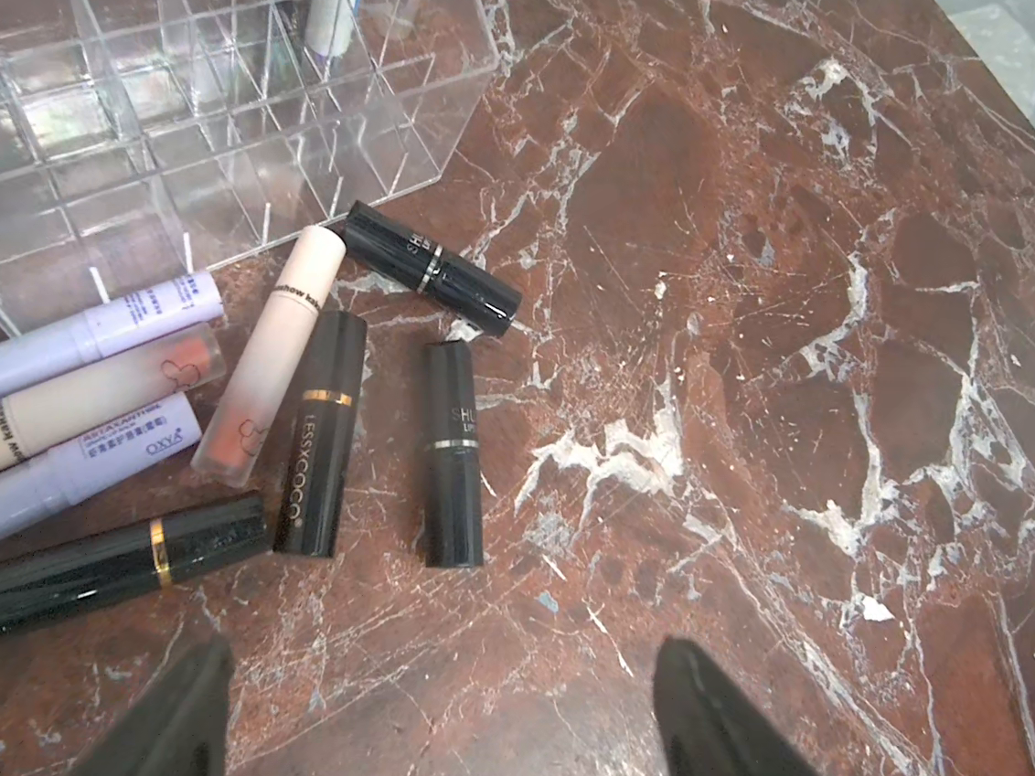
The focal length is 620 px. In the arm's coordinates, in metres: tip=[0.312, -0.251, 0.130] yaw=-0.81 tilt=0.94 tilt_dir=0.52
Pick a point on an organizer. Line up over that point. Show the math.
Organizer: at (116, 128)
Going straight down, the gripper lands at: (324, 649)
Offset right in the image ≈ -0.093 m
Offset up in the image ≈ 0.170 m
Image right, in the arm's axes = (cos(yaw), sin(yaw)) = (cos(-0.81), sin(-0.81)) = (0.689, -0.724)
Image up, in the arm's axes = (-sin(yaw), cos(yaw)) = (0.724, 0.689)
Move = offset right × image right + offset up × image up = -0.093 × (0.689, -0.724) + 0.170 × (0.724, 0.689) = (0.059, 0.184) m
Goal = tip + move = (0.312, -0.251) + (0.059, 0.184) = (0.371, -0.067) m
Distance to move = √(0.059² + 0.184²) = 0.193 m
Lined up already (within 0.02 m)? 0.193 ≥ 0.02, so no
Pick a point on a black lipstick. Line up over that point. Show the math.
Black lipstick: at (384, 246)
Going straight down, the gripper lands at: (324, 649)
Offset right in the image ≈ 0.011 m
Offset up in the image ≈ 0.133 m
Image right, in the arm's axes = (cos(yaw), sin(yaw)) = (cos(-0.81), sin(-0.81)) = (0.689, -0.724)
Image up, in the arm's axes = (-sin(yaw), cos(yaw)) = (0.724, 0.689)
Move = offset right × image right + offset up × image up = 0.011 × (0.689, -0.724) + 0.133 × (0.724, 0.689) = (0.104, 0.084) m
Goal = tip + move = (0.312, -0.251) + (0.104, 0.084) = (0.416, -0.167) m
Distance to move = √(0.104² + 0.084²) = 0.134 m
Lined up already (within 0.02 m)? 0.134 ≥ 0.02, so no
